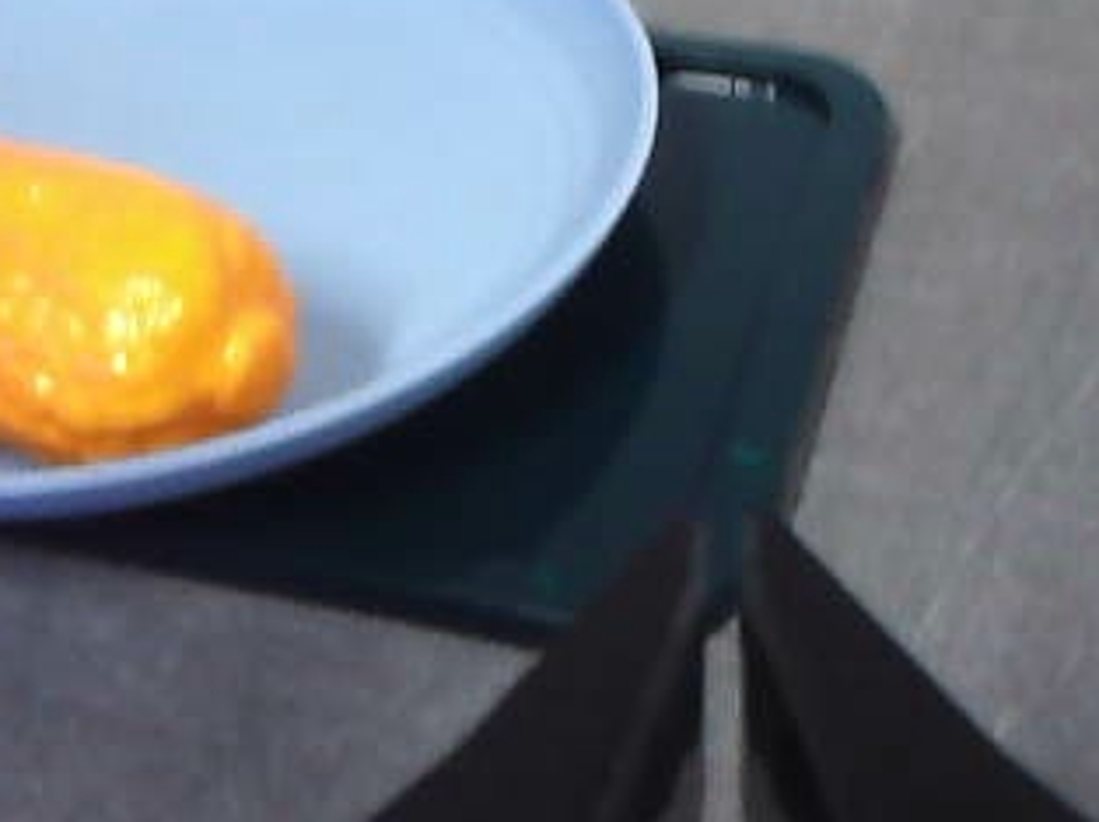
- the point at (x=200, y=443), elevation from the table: 3 cm
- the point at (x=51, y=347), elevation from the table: 4 cm
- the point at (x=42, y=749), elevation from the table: 0 cm
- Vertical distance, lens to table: 21 cm
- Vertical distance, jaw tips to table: 11 cm
